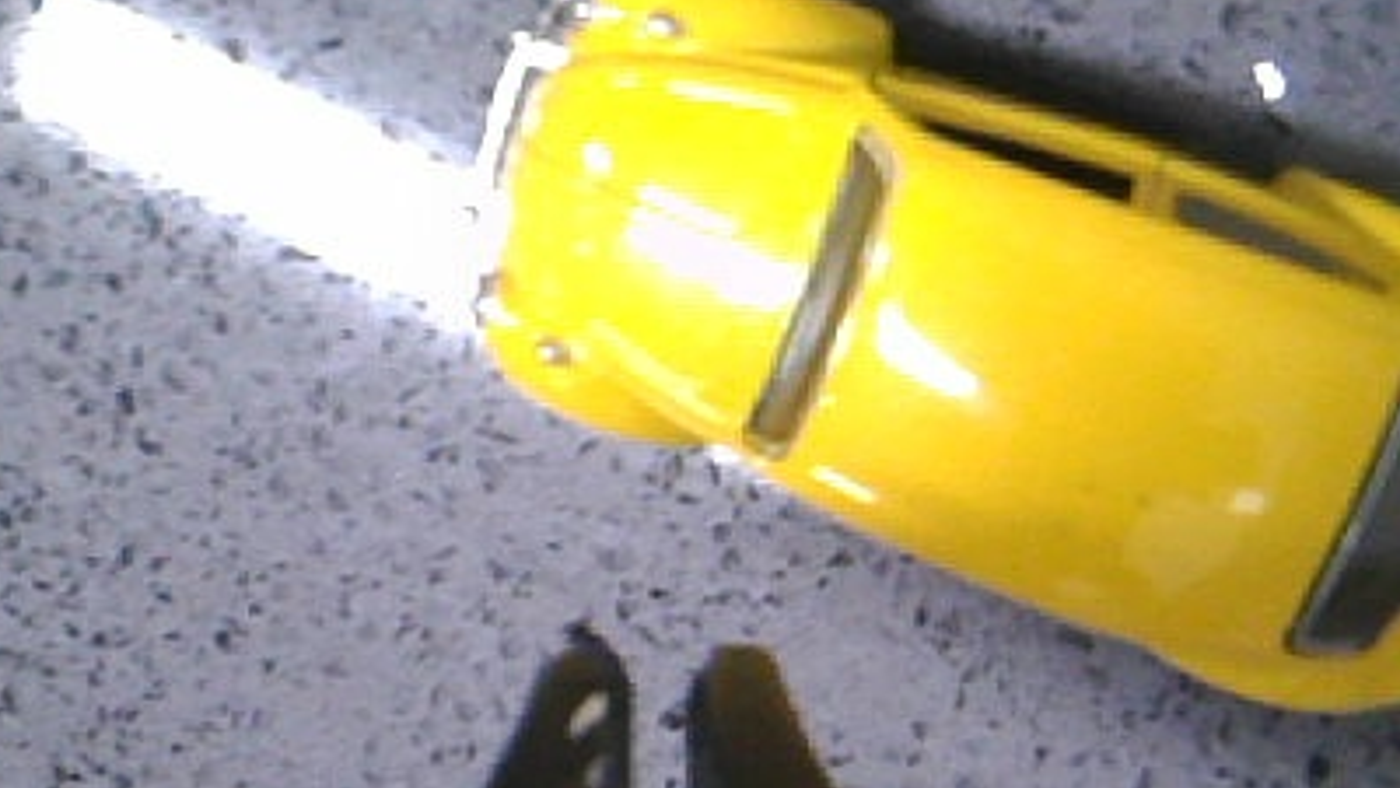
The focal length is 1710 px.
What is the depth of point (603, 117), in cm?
16.3
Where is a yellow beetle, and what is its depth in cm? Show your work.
Pixel: (1293, 436)
Opposite edges: (959, 569), (1138, 139)
Apparent size = √((1138 − 959)² + (569 − 139)²) = 466 px
Real size ≈ 4.1 cm
Distance = focal length × real size / apparent size = 1710 × 4.1 / 466 = 15.0 cm
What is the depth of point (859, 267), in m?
0.148
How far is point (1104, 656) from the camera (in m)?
0.183
